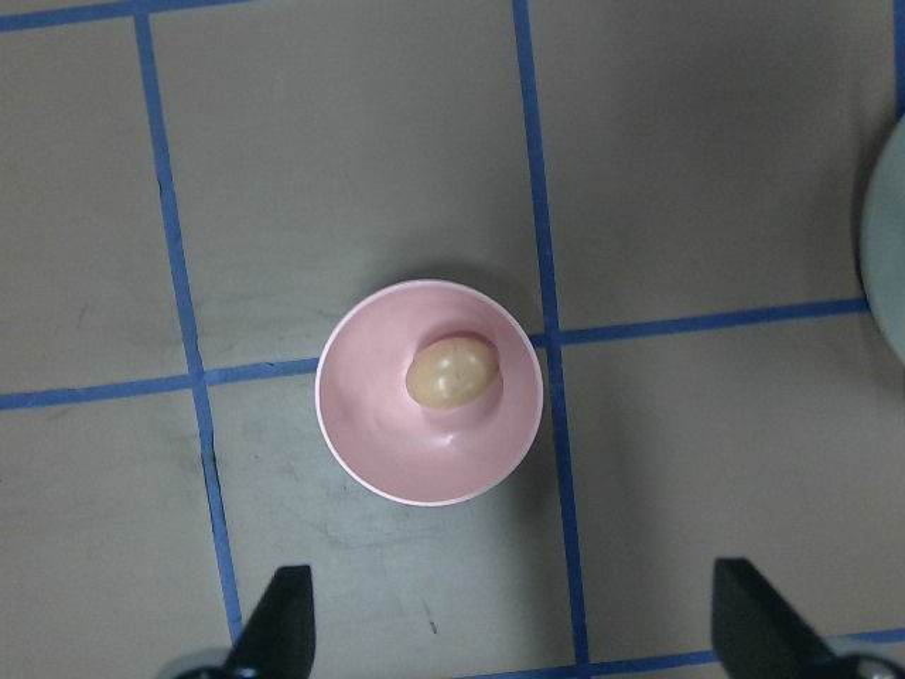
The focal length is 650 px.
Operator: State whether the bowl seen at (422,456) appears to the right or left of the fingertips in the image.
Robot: left
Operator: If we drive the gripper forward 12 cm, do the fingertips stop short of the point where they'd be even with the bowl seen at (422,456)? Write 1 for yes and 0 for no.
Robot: 1
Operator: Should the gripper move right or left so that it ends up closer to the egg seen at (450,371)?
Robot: left
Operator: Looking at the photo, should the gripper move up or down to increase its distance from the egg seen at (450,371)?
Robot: down
